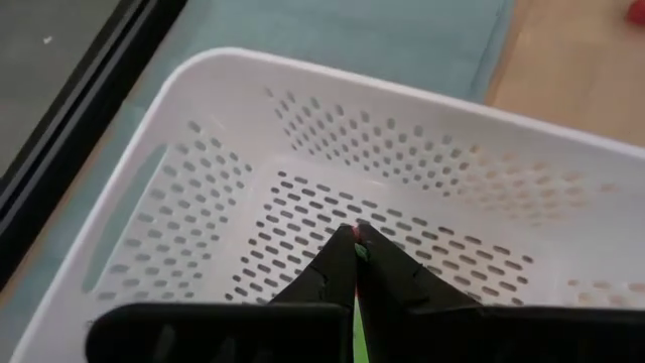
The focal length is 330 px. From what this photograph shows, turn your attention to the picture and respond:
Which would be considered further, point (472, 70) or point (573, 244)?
point (472, 70)

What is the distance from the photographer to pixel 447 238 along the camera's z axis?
0.570 ft

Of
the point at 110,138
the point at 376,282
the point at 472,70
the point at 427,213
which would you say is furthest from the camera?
the point at 110,138

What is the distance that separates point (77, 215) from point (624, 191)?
0.286m

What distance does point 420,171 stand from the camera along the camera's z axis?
0.512ft

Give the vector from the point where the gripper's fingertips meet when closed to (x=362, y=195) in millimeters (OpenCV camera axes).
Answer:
(11, -13, 78)

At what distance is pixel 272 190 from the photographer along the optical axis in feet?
0.650

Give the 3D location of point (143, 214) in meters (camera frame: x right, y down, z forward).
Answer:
(-0.075, 0.012, 0.134)

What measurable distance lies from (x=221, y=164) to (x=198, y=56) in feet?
0.188

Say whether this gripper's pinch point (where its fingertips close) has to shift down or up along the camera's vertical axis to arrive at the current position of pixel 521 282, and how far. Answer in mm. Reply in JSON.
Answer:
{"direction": "down", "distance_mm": 30}

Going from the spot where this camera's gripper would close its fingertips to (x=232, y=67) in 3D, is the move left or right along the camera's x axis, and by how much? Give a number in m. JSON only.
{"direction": "left", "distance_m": 0.048}

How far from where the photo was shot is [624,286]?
123mm

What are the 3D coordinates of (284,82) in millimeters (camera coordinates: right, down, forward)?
(-16, -41, 131)

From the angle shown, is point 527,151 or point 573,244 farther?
point 573,244

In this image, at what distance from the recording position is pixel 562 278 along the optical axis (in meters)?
0.158

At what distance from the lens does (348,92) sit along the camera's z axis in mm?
121

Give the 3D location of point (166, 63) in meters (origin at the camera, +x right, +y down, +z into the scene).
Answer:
(-0.118, -0.090, 0.240)

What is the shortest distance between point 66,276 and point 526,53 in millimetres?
258

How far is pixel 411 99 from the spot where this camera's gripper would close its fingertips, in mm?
52

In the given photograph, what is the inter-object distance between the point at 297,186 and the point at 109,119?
0.496ft

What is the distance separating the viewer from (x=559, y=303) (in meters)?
0.155

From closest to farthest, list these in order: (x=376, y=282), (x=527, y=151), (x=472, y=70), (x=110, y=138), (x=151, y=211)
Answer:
(x=376, y=282)
(x=527, y=151)
(x=151, y=211)
(x=472, y=70)
(x=110, y=138)

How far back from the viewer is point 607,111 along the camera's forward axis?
183mm

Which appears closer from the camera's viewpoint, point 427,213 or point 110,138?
point 427,213

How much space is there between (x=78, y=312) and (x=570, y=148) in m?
0.176

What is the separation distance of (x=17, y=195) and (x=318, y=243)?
0.635 ft

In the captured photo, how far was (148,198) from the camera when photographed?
133 mm
